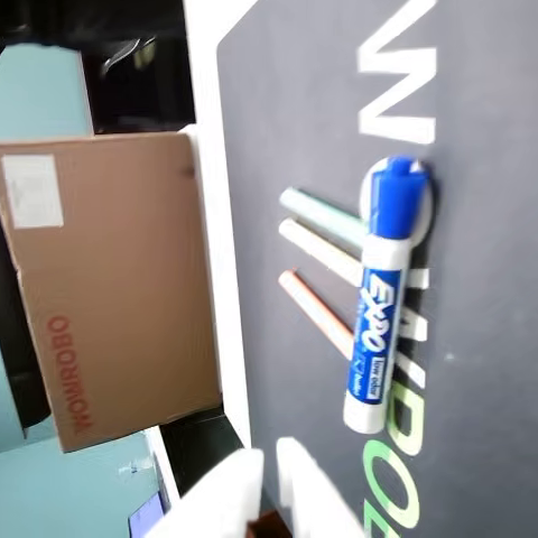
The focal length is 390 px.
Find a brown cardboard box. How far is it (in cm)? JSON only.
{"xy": [105, 287], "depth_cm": 44.7}
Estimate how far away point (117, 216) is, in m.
0.431
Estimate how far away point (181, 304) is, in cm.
48.8
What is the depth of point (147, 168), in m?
0.432
